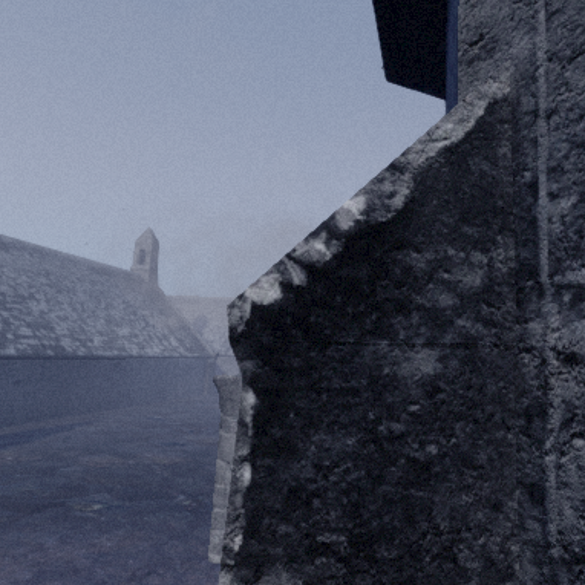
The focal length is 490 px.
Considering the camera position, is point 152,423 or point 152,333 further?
point 152,333

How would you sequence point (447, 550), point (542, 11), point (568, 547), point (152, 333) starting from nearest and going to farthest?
1. point (568, 547)
2. point (447, 550)
3. point (542, 11)
4. point (152, 333)

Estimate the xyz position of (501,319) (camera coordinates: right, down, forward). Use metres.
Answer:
(0.81, 0.10, 1.95)

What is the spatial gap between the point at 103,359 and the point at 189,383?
1049cm

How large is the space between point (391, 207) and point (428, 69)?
14.9 ft

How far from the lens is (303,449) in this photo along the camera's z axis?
185 cm

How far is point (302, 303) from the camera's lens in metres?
1.90

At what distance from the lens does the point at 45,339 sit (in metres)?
22.7

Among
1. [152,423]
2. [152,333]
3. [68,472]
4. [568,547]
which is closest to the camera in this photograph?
[568,547]

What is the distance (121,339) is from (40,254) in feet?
23.7

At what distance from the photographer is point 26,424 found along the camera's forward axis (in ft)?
68.2

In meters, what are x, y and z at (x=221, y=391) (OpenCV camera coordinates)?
(-1.39, 1.88, 9.57)

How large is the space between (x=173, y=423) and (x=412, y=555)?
23553mm

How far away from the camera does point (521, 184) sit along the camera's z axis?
6.50 feet

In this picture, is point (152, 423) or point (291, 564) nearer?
point (291, 564)

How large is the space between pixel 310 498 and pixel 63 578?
839 cm

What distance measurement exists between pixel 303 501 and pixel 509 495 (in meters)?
0.76

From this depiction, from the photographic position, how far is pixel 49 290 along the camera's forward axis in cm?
2655

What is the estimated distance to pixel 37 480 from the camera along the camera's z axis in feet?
43.7

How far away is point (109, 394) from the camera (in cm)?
2670

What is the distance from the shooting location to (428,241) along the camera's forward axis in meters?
1.96

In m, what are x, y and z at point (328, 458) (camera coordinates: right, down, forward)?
(0.13, 0.60, 1.85)

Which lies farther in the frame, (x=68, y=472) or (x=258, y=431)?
(x=68, y=472)
